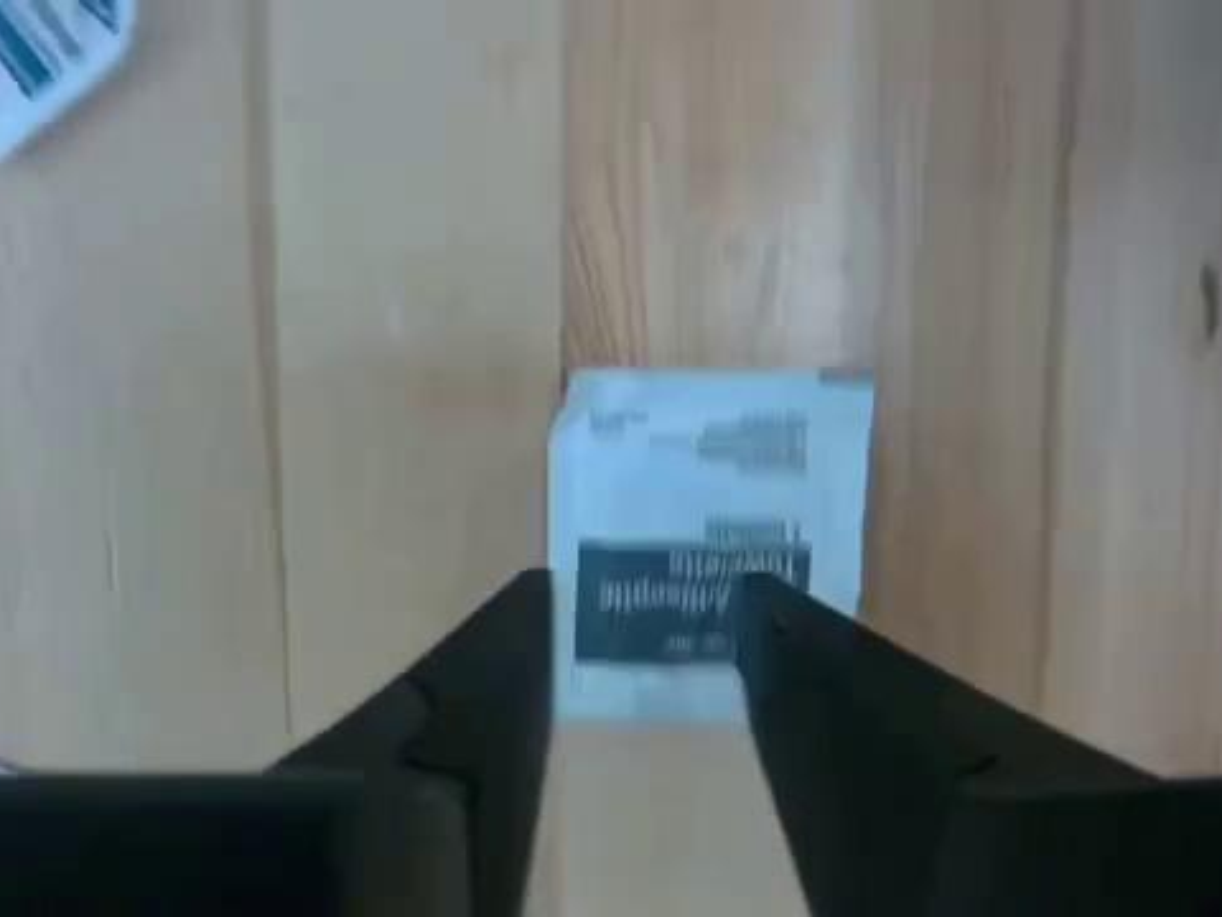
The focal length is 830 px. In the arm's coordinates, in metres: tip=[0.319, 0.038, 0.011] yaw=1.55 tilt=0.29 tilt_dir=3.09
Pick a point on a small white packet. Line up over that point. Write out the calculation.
Small white packet: at (16, 54)
Going straight down, the gripper lands at: (643, 593)
Offset right in the picture ≈ -0.093 m
Offset up in the picture ≈ 0.077 m
Picture right, in the arm's axes = (cos(yaw), sin(yaw)) = (cos(1.55), sin(1.55)) = (0.021, 1.000)
Picture up, in the arm's axes = (-sin(yaw), cos(yaw)) = (-1.000, 0.021)
Move = offset right * picture right + offset up * picture up = -0.093 * (0.021, 1.000) + 0.077 * (-1.000, 0.021) = (-0.079, -0.091) m
Target = tip + move = (0.319, 0.038) + (-0.079, -0.091) = (0.240, -0.053) m
Length of the move = sqrt((-0.079)^2 + (-0.091)^2) = 0.121 m
Lined up before the move (within 0.02 m)? 0.121 >= 0.02, so no
